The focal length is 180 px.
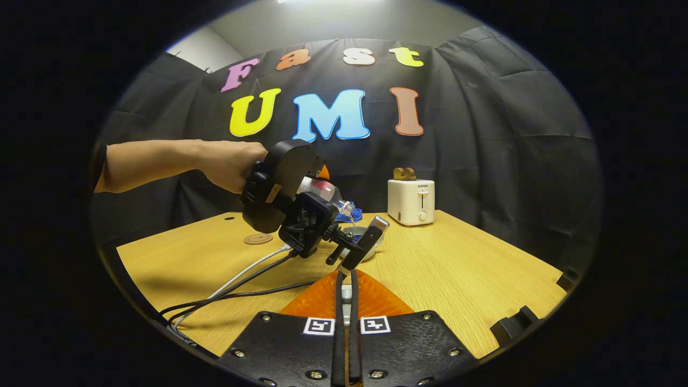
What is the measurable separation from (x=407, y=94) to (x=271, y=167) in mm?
860

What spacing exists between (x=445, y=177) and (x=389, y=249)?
560mm

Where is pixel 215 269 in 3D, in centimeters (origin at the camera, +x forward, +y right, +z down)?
(25.0, -26.6, 16.7)

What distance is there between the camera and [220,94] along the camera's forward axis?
671 mm

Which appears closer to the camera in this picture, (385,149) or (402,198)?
(402,198)

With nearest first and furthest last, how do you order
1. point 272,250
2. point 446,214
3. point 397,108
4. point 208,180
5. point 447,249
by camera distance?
point 447,249 < point 272,250 < point 446,214 < point 397,108 < point 208,180

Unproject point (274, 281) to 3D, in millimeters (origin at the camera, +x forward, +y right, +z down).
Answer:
(240, -118, 161)

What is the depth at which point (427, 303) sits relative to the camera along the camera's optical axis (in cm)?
16.5

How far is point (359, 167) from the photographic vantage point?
0.731 m

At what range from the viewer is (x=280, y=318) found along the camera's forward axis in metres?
0.060

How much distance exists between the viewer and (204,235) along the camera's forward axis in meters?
0.433

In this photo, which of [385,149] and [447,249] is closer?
[447,249]

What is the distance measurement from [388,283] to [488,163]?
0.701 meters

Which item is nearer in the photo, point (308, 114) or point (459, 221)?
point (459, 221)

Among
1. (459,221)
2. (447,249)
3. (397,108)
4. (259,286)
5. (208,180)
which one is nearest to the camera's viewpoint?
(259,286)

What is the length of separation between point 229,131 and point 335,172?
62.6cm

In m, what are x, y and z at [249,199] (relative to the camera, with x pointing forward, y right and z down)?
(0.156, -0.097, 0.002)

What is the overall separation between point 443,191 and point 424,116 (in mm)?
427

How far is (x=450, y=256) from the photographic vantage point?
0.933 feet

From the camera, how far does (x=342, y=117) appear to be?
700 mm

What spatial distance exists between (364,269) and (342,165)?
1.778 feet

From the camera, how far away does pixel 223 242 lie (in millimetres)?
396

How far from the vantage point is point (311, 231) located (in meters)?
0.174
